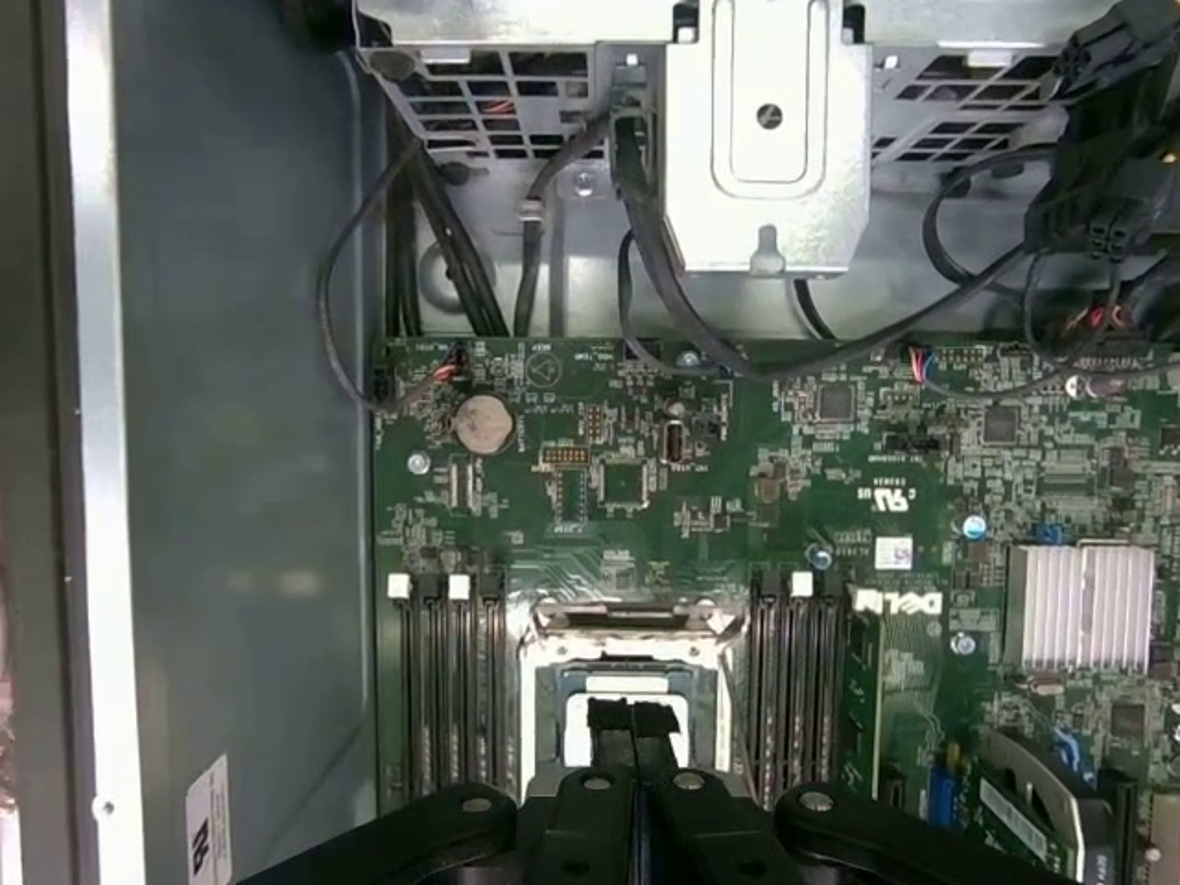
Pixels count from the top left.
Prompt: How wide is the finned heatsink, for grasping purposes (metres)? Just the number.
Response: 0.050

Prompt: How far off is the motherboard from whoever took this picture (metres)? Just the number.
Response: 0.264

